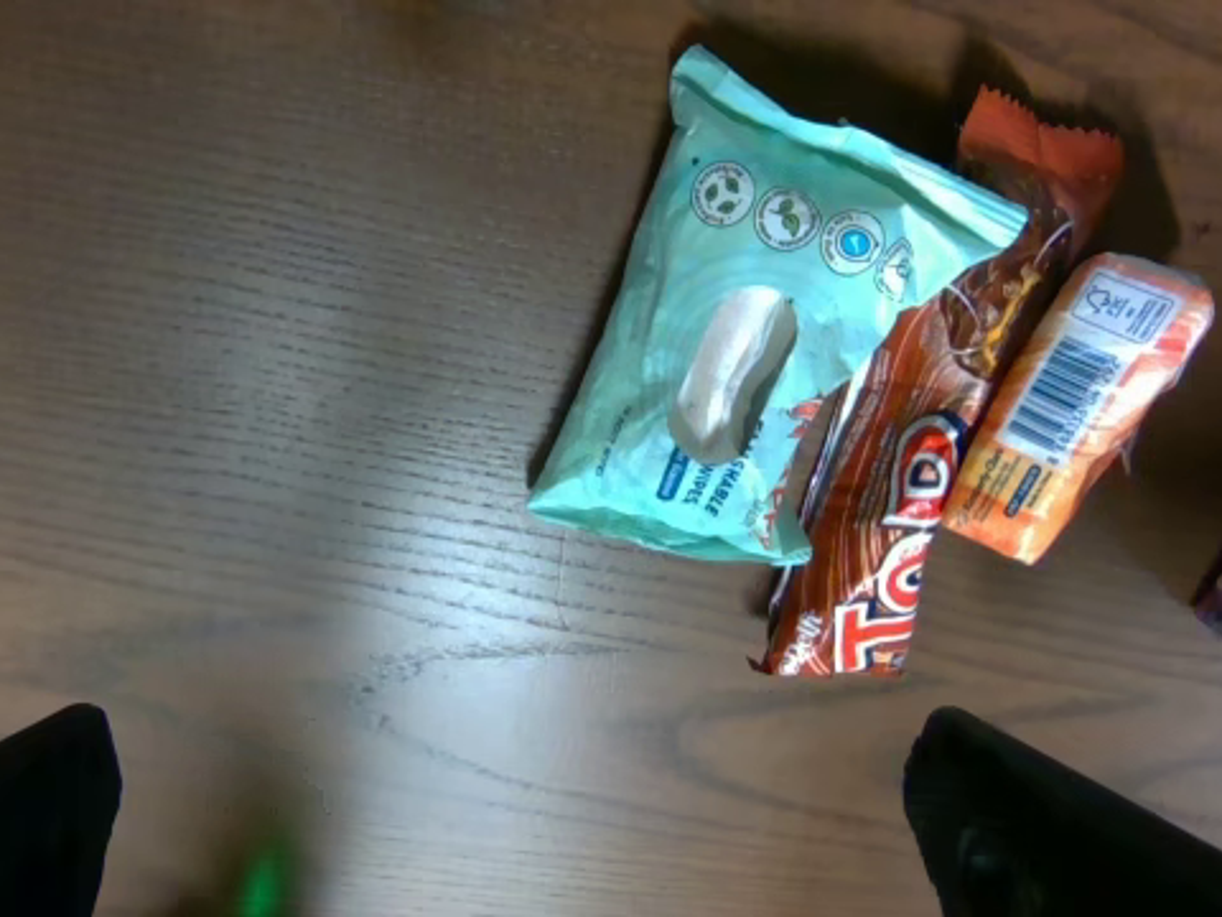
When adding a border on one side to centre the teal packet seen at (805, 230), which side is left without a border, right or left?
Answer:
left
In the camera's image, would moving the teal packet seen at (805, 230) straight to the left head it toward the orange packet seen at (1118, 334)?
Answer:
no
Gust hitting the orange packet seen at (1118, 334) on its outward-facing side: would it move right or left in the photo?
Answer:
left
